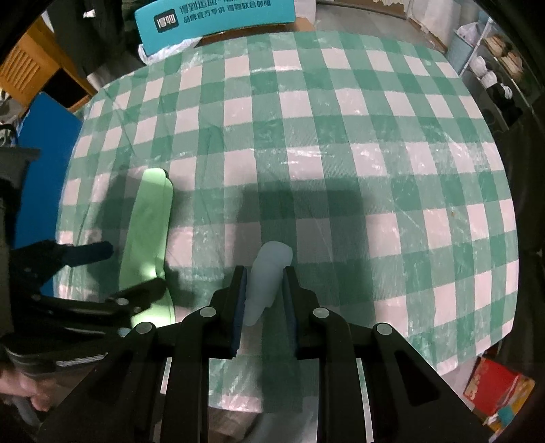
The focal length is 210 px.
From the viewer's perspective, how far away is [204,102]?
20.1 centimetres

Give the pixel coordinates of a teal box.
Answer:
[211, 24]

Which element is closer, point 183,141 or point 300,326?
point 300,326

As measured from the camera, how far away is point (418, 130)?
15.9 centimetres

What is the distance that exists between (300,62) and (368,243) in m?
0.209

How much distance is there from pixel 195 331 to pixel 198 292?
99mm

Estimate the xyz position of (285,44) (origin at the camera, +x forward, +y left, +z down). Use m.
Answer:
(0.189, -0.026, -0.216)

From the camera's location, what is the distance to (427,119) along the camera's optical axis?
0.157 metres

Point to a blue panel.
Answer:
(43, 163)

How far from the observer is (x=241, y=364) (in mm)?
127

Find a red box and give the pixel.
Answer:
(496, 385)

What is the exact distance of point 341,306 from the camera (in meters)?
0.139

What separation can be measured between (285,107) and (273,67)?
2.52 inches

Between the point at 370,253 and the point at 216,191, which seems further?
the point at 216,191

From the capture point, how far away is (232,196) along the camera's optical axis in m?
0.177

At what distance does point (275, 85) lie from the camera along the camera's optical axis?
0.630 feet

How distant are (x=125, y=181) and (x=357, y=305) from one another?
0.254 m

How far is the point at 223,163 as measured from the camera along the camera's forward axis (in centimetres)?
18.5

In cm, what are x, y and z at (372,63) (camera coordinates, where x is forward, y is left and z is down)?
(17.6, -13.1, -19.1)
